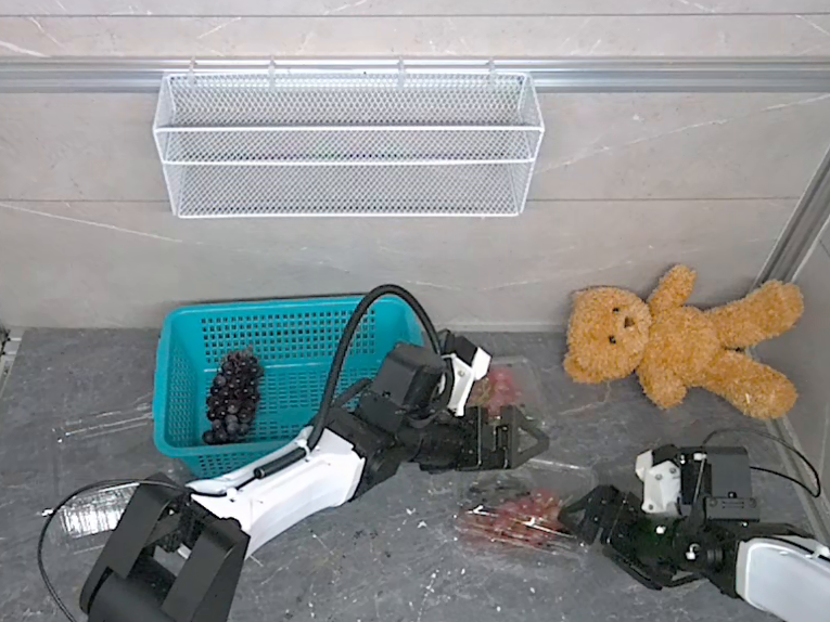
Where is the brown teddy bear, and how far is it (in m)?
(665, 337), 1.127 m
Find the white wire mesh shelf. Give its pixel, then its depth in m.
(227, 155), 0.900 m
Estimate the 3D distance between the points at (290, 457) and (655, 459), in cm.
46.6
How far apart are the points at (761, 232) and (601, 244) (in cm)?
22.2
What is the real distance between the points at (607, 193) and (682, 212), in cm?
11.8
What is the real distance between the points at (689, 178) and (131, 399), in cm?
83.2
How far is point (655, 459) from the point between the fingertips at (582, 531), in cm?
12.3
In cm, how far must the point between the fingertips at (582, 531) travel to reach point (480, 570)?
13.2
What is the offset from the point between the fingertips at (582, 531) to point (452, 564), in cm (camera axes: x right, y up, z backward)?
-14.7, -4.8, -4.4
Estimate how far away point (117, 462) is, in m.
1.080
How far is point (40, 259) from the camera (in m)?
1.160
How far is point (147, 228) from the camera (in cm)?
112.4
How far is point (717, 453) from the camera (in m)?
0.747
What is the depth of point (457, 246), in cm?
115.5
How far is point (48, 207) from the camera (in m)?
1.093
